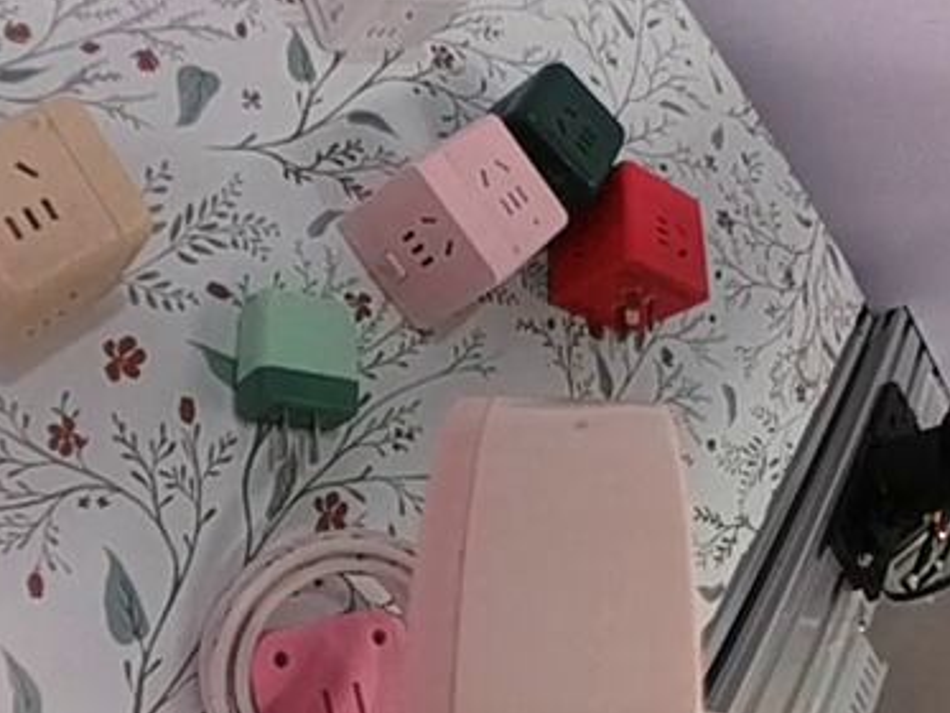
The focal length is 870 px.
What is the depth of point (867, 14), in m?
0.619
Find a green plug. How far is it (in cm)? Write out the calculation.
Position in the image: (296, 339)
Endpoints: (296, 425), (302, 293)
Span in pixels = sqrt((302 - 296)**2 + (425 - 293)**2) = 132 px
Actual span ~ 4.8 cm
Distance from the camera = focal length * actual span / span in pixels = 870 * 4.8 / 132 = 31.6 cm
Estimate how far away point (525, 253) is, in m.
0.342
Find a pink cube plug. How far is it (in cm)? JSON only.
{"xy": [449, 230], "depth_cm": 32.6}
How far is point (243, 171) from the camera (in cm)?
33.1
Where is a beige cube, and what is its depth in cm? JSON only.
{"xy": [34, 222], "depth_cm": 21.3}
